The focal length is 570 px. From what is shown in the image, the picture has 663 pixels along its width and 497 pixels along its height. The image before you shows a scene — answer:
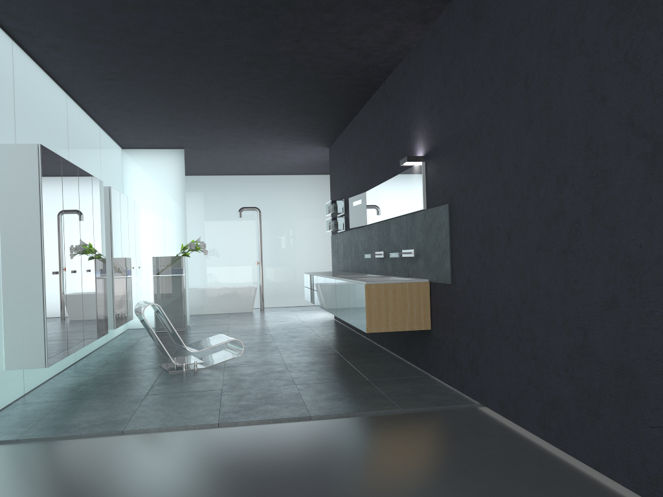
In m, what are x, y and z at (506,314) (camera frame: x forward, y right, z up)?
(4.59, 1.40, -0.43)

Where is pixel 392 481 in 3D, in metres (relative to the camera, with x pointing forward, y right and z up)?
(3.49, 0.37, -1.34)

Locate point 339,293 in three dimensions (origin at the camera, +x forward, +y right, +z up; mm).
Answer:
(7784, 110, -440)

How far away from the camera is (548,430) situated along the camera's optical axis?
13.2ft

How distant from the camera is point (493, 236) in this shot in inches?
188

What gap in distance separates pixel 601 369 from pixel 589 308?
1.21ft

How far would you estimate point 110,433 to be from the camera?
4.66m

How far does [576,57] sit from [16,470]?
4.54 metres

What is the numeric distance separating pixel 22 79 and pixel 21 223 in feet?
5.97

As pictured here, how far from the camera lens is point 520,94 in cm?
425

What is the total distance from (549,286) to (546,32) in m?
1.73

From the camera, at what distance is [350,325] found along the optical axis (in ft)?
35.8

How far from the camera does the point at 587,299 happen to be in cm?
353

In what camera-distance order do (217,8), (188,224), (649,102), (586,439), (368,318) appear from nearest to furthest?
(649,102), (586,439), (217,8), (368,318), (188,224)

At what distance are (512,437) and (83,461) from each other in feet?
10.2

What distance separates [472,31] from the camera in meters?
5.06

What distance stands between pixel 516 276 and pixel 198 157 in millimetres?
10299

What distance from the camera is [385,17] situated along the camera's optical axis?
5834mm

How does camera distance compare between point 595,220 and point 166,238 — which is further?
point 166,238

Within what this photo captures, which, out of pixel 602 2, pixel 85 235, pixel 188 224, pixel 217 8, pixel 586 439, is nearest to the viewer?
pixel 602 2

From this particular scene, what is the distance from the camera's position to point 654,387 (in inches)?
117

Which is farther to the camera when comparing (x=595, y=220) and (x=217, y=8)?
(x=217, y=8)

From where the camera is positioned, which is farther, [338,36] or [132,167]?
[132,167]
